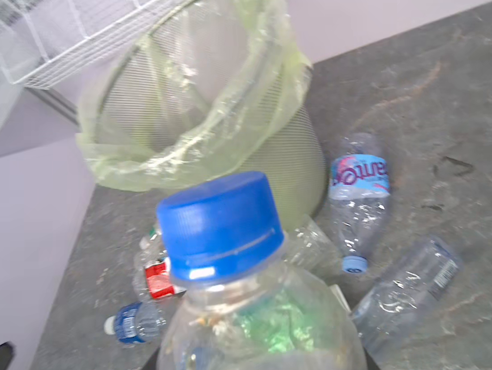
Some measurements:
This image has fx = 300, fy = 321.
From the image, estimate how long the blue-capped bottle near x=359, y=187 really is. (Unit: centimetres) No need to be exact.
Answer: 19 cm.
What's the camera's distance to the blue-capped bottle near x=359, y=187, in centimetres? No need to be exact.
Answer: 43 cm.
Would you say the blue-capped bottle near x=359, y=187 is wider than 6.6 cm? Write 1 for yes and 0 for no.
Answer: 1
